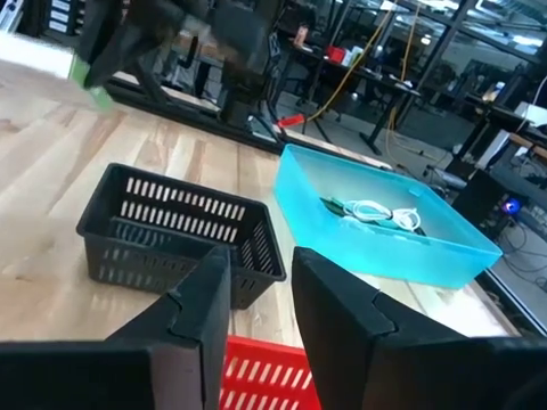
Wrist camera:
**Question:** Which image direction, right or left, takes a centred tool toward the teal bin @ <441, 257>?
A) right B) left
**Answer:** A)

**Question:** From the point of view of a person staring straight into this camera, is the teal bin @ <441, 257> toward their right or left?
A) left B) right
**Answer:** A)

